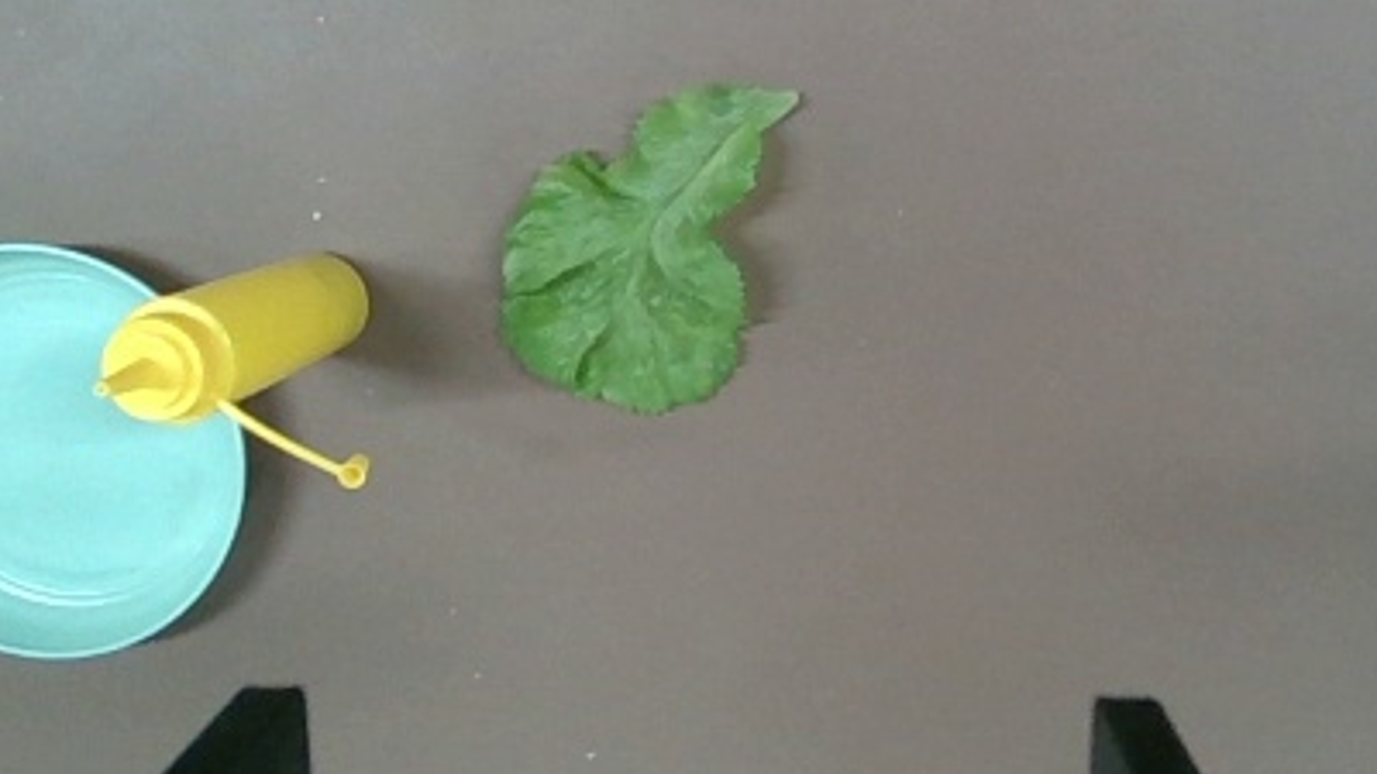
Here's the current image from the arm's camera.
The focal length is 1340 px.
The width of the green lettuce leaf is 100 mm.
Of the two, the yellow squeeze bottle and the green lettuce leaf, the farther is the green lettuce leaf.
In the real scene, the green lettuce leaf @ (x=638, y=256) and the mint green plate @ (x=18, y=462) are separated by 320 mm, point to point.
